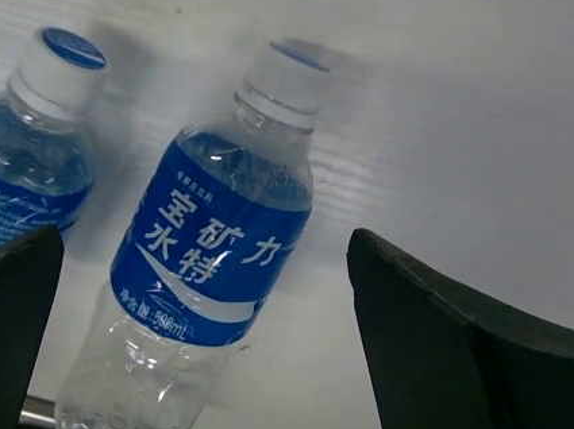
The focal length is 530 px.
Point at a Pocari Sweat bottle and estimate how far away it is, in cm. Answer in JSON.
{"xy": [220, 216], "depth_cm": 18.5}
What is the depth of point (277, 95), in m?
0.215
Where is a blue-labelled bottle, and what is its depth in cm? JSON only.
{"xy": [8, 167], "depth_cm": 19.0}
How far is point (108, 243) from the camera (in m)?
0.262
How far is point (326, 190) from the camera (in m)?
0.234
